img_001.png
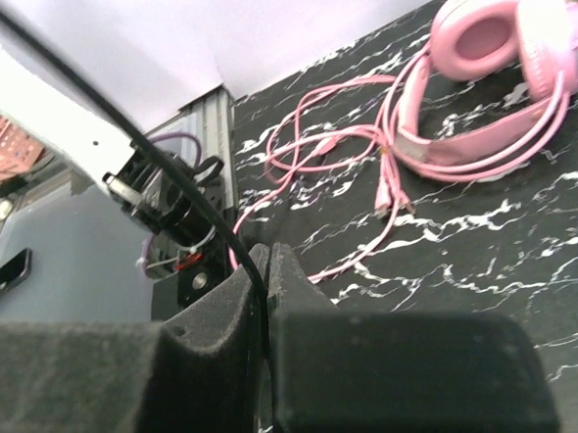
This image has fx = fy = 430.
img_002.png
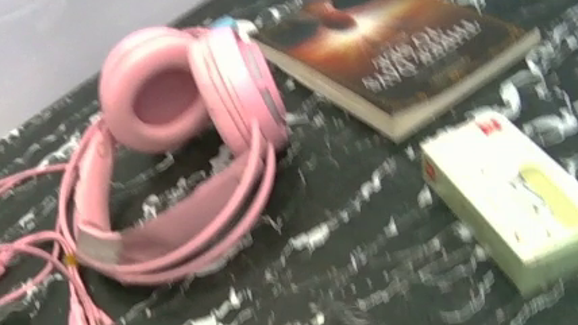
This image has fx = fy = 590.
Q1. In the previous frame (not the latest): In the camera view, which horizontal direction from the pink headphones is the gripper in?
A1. left

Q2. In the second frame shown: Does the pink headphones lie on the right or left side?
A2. left

